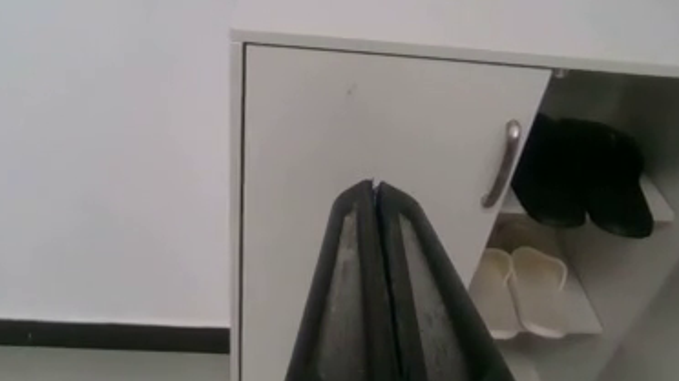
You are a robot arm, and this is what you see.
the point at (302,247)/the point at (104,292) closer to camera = The point at (302,247).
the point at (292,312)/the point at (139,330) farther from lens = The point at (139,330).
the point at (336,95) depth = 0.490 m.
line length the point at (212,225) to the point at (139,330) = 0.296 m.
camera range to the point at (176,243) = 0.960 m.
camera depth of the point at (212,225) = 0.943 m.
